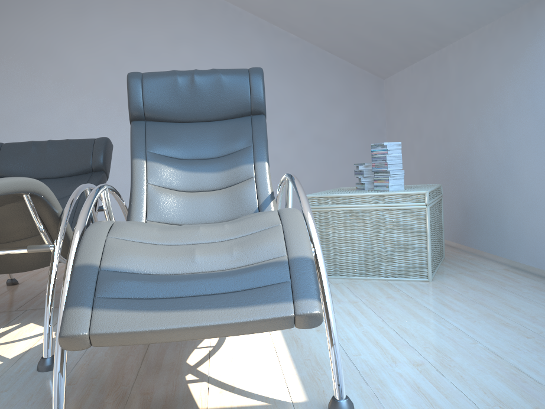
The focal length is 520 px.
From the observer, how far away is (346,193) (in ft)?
10.4

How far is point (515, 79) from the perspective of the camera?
3.01 meters

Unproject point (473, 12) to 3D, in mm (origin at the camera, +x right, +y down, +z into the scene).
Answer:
(1234, -1180, 3204)

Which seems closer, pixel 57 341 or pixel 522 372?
pixel 57 341

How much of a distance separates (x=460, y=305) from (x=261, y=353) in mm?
1030

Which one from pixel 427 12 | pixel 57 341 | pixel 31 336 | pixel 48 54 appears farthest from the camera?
pixel 48 54

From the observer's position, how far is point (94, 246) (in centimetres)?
153

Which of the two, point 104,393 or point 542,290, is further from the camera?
point 542,290

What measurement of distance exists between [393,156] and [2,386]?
7.59 ft

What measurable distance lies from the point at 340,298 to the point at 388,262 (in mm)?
485

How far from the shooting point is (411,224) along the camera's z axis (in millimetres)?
2951

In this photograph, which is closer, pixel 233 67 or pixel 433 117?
pixel 433 117

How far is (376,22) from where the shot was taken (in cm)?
400

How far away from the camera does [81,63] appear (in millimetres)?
5011

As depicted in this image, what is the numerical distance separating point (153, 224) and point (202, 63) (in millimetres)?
3644

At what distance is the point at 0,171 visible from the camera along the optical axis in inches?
127

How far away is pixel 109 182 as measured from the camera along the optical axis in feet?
16.8

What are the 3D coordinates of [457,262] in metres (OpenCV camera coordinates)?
(1.22, 0.38, 3.42)

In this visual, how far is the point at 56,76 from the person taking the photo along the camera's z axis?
4.99 meters

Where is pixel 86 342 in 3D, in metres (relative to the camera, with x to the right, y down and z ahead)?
(-0.43, 0.32, 1.21)

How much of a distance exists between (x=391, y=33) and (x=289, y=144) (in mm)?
1582

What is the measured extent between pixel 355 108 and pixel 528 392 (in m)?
4.10

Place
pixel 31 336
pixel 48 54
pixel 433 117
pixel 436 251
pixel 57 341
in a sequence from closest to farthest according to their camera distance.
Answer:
pixel 57 341 → pixel 31 336 → pixel 436 251 → pixel 433 117 → pixel 48 54
